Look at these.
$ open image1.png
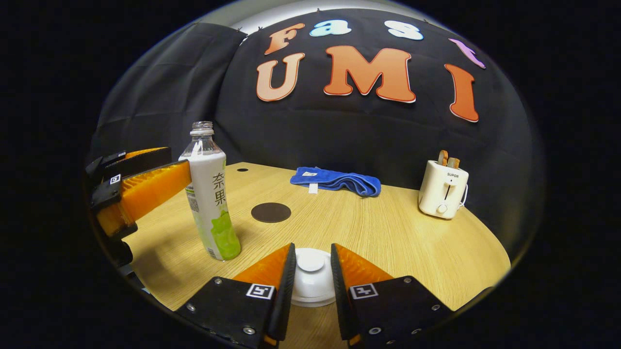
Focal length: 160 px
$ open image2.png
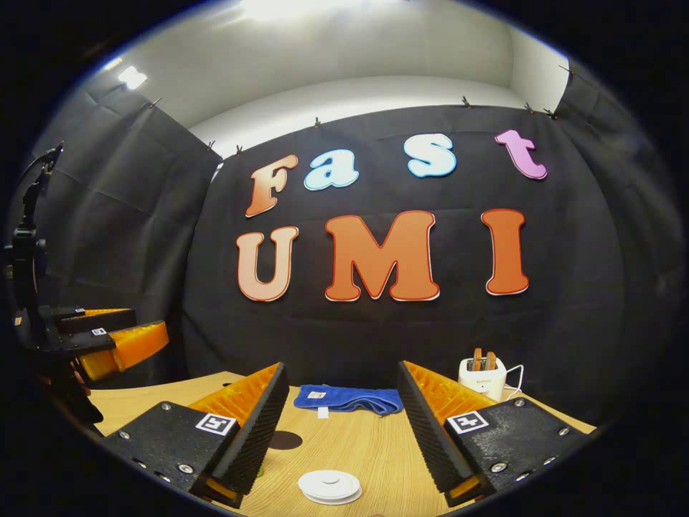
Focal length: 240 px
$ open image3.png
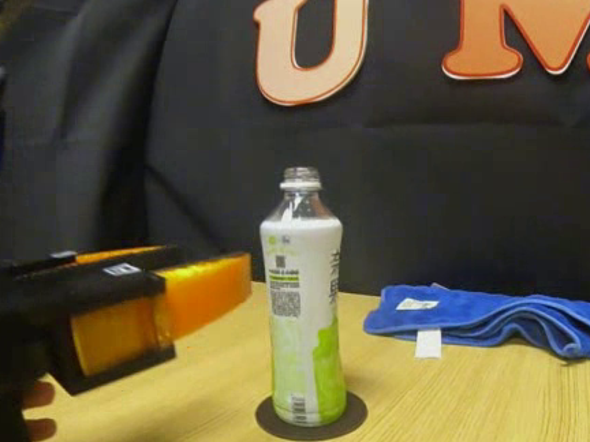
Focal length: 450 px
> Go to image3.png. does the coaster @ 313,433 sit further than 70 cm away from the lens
no
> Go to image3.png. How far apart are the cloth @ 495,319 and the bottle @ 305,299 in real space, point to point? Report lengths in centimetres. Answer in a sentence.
Measured in 3D, the distance from the cloth @ 495,319 to the bottle @ 305,299 is 28.7 cm.
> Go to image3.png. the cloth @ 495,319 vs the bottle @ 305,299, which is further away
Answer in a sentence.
Of the cloth @ 495,319 and the bottle @ 305,299, the one farther from the camera is the cloth.
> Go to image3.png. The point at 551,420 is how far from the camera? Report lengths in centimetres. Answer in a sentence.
The point at 551,420 is at a depth of 27.0 cm.
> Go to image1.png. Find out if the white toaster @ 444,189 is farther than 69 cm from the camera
no
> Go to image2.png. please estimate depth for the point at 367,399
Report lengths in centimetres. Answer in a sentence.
From where the picture was taken, the point at 367,399 is about 53.2 cm away.
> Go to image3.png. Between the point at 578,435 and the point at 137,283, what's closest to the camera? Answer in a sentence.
Of the point at 578,435 and the point at 137,283, the one in front from the camera's view is the point at 137,283.
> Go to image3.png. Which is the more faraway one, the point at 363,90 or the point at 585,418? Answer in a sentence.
Between the point at 363,90 and the point at 585,418, the one lying at greater depth is the point at 363,90.
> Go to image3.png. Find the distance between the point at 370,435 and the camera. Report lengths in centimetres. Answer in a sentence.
Looking through the camera, the point at 370,435 is about 29.1 cm away.
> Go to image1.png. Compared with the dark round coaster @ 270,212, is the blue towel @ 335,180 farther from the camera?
yes
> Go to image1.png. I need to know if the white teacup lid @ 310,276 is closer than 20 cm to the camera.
yes
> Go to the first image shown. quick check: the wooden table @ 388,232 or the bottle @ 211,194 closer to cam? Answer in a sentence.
Looking at the wooden table @ 388,232 and the bottle @ 211,194, the camera sits closer to the bottle.
